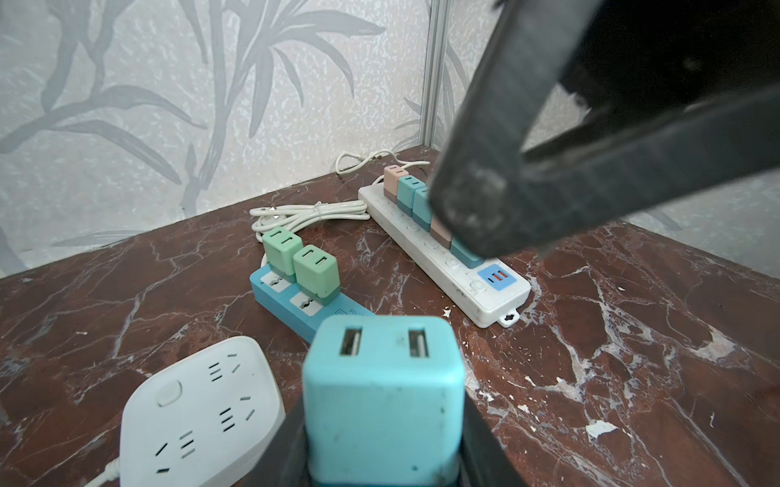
- What's the distance from my viewpoint to the teal cube plug seen at (315, 264), in inches? A rough figure will do.
- 10 inches
- Say the depth of the white square power strip seen at (488, 301). Answer in inches. A rough figure will do.
- 12 inches
- For a 0.9 inches opening, is the teal cube plug seen at (315, 264) narrow enough?
- nope
- How much distance separates the camera from the blue power strip seen at (277, 296), in inches? A rough figure will do.
- 11 inches
